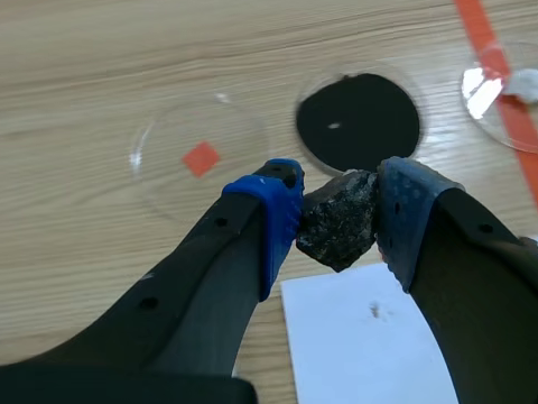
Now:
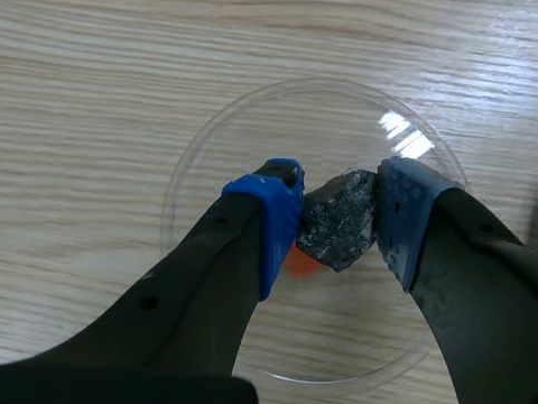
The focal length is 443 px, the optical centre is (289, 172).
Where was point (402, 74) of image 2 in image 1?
[220, 74]
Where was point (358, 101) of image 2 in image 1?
[202, 90]
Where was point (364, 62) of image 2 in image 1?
[202, 74]
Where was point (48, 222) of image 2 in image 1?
[65, 181]
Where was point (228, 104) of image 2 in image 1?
[143, 108]
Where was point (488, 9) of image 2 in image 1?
[250, 40]
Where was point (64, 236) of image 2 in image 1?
[74, 185]
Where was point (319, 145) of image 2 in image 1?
[189, 112]
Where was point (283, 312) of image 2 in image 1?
[189, 185]
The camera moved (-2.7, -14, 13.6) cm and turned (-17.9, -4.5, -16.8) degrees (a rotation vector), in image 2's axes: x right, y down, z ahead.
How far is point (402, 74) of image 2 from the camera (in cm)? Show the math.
Match in image 1: (220, 74)
Lens distortion: small
With the camera's turn undone = (220, 74) rotated by (17.9, 4.5, 16.8) degrees = (305, -98)
Disparity in y = -98 - 74 = -172 px
Pixels from centre = -98 - 172 = -270 px
Depth = (focal length × move down - pixels from centre × move ahead) / disparity = (443 × (-14) - (-270) × 13.6) / (-172) = (-6202 - (-3672)) / (-172) = -2530 / (-172) = 14.7 cm
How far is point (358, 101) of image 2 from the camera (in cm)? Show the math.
Match in image 1: (202, 90)
Lens distortion: small
With the camera's turn undone = (202, 90) rotated by (17.9, 4.5, 16.8) degrees = (281, -84)
Disparity in y = -84 - 101 = -185 px
Pixels from centre = -84 - 172 = -256 px
Depth = (focal length × move down - pixels from centre × move ahead) / disparity = (443 × (-14) - (-256) × 13.6) / (-185) = (-6202 - (-3481.6)) / (-185) = -2720.4 / (-185) = 14.7 cm
